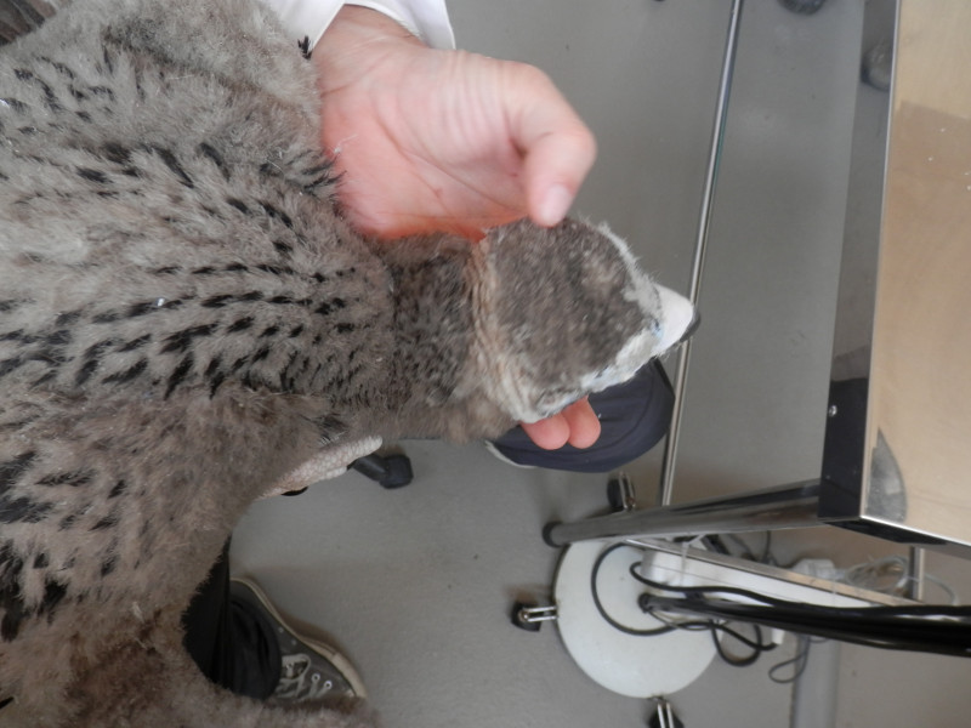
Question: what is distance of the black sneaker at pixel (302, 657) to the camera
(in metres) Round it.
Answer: 1.27 metres

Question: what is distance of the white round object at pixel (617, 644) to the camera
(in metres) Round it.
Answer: 1.35 metres

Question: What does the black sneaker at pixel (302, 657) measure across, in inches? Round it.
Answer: 5 inches

